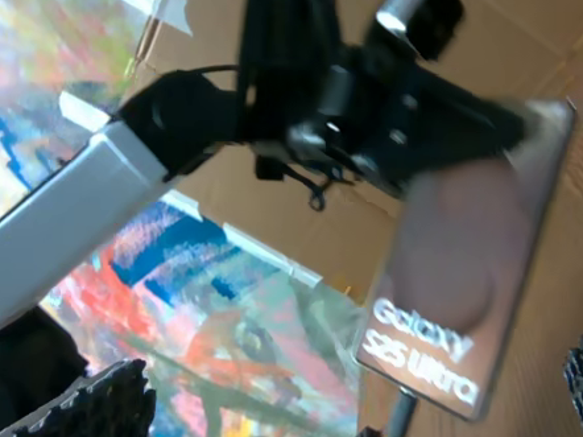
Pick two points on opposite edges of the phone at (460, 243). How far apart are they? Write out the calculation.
Physical span: about 6.9 cm
Endpoints: (400, 225), (530, 264)
Span in the image = sqrt((530 - 400)^2 + (264 - 225)^2) = 136 px
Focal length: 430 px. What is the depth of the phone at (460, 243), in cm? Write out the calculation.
Distance = focal length * physical span / span in the image = 430 * 6.9 / 136 = 21.8 cm
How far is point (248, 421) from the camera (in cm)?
115.7
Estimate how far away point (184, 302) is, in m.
0.99
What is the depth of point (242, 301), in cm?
97.1
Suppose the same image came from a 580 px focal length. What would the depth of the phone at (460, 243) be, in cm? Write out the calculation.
Distance = focal length * physical span / span in the image = 580 * 6.9 / 136 = 29.4 cm
